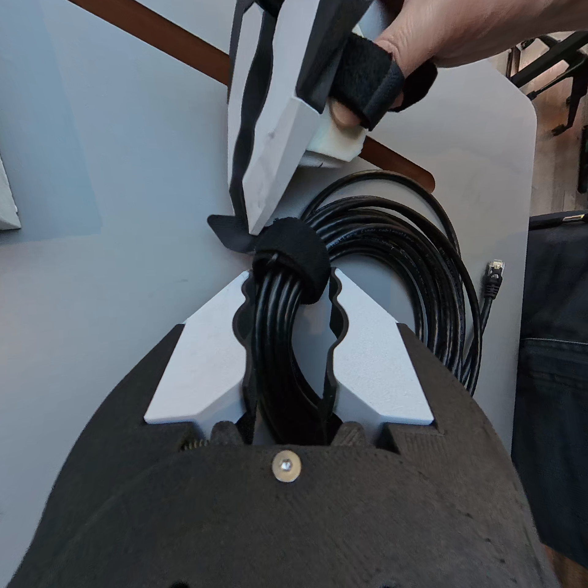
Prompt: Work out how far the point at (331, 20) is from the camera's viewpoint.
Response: ~8.2 centimeters

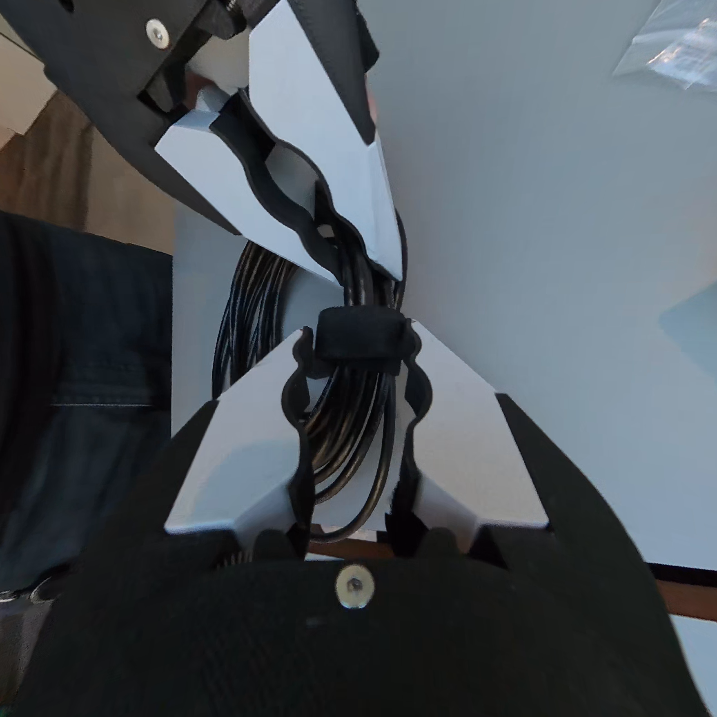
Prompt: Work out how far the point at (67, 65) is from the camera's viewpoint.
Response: ~9.8 centimeters

